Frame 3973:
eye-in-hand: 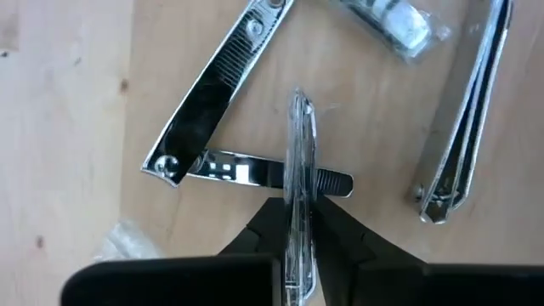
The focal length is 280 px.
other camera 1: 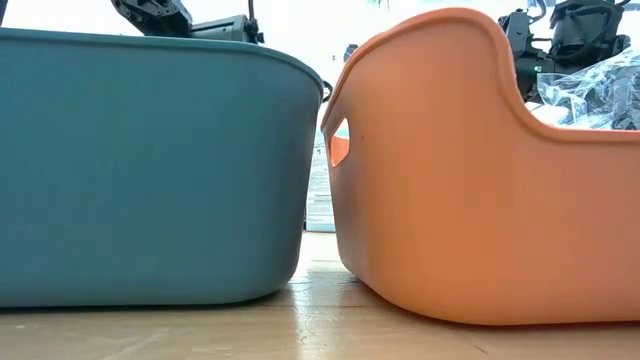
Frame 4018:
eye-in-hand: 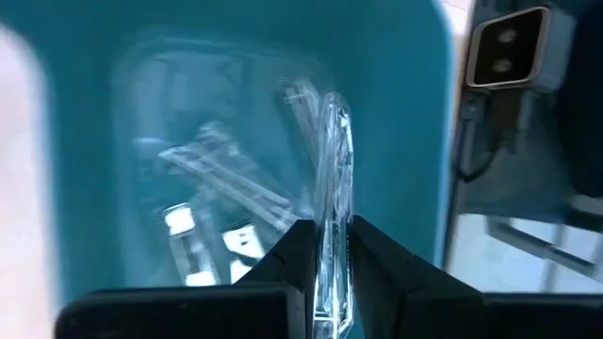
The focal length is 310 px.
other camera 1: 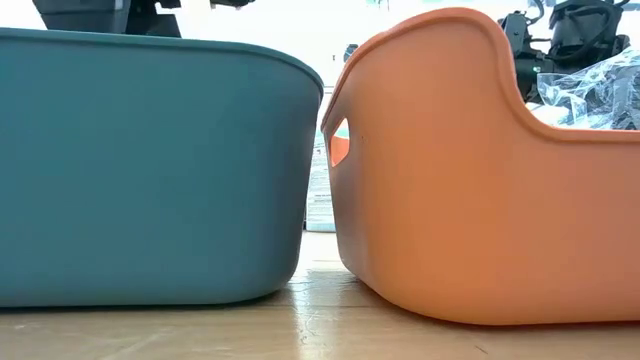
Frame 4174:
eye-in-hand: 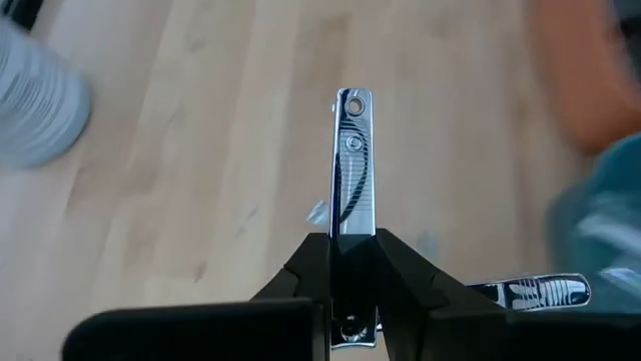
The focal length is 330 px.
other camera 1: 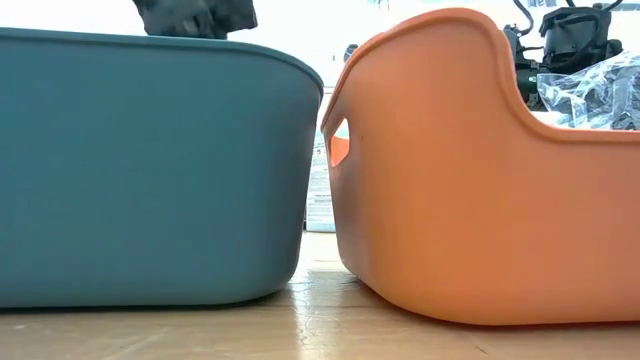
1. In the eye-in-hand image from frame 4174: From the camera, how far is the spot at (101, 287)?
around 25.5 cm
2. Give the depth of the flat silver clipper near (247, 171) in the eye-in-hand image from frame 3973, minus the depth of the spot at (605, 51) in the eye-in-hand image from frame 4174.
-8.5 cm
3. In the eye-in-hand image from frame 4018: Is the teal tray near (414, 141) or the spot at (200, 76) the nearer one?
the teal tray near (414, 141)
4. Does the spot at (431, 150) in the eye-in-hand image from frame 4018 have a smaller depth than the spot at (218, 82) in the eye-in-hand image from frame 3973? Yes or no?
no
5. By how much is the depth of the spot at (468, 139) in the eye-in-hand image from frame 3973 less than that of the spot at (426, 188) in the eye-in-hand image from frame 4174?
16.2 cm
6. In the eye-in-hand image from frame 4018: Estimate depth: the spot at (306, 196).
around 18.2 cm
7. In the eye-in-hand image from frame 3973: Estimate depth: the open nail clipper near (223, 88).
around 9.7 cm
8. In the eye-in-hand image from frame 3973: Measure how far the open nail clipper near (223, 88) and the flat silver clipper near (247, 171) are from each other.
around 3.1 cm
